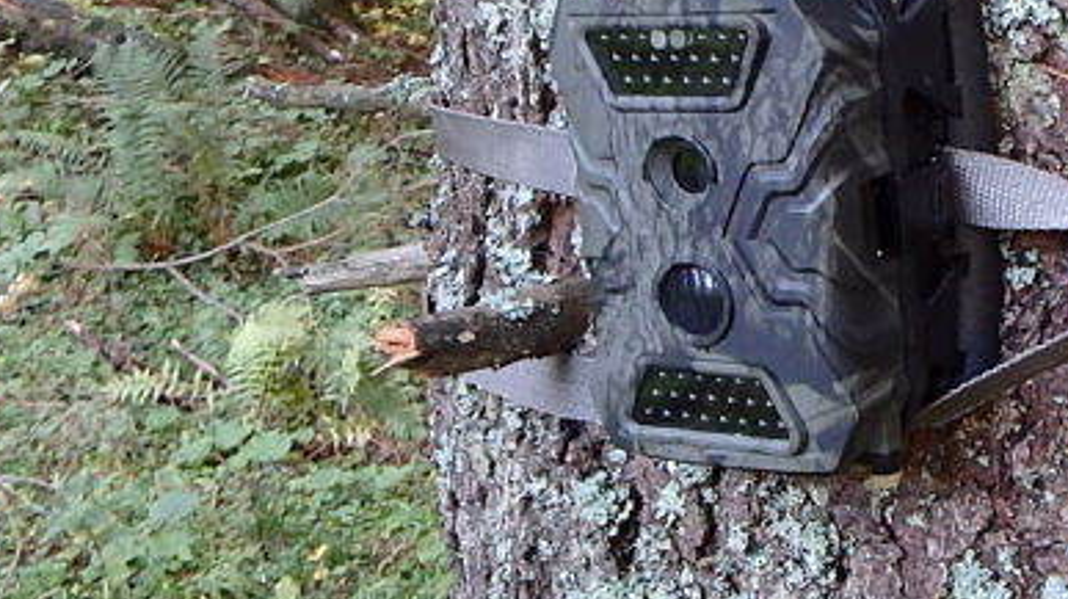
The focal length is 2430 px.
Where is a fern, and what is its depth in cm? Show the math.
Pixel: (164, 136)
Endpoints: (150, 37), (178, 236)
Size in the image = √((178 − 150)² + (236 − 37)²) = 201 px
Physical size ≈ 36.0 cm
Distance from the camera = focal length × physical size ÷ size in the image = 2430 × 36.0 ÷ 201 = 435.2 cm
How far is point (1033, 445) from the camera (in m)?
1.038
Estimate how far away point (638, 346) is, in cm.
103.9
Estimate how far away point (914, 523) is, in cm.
106.4
